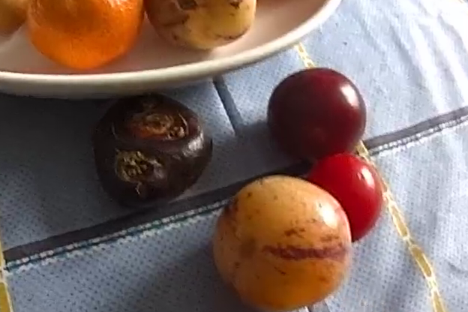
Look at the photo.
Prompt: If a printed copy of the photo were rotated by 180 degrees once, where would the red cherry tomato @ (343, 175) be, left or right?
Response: Left.

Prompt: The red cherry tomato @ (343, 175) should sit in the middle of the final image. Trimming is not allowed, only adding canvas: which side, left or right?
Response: Right.

